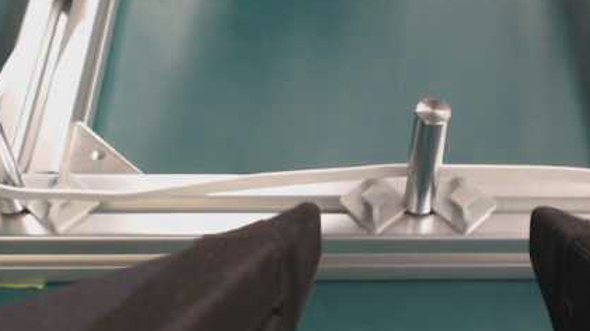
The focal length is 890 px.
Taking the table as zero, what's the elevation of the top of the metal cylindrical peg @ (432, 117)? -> 8.4 cm
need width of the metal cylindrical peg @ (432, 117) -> 1.2 cm
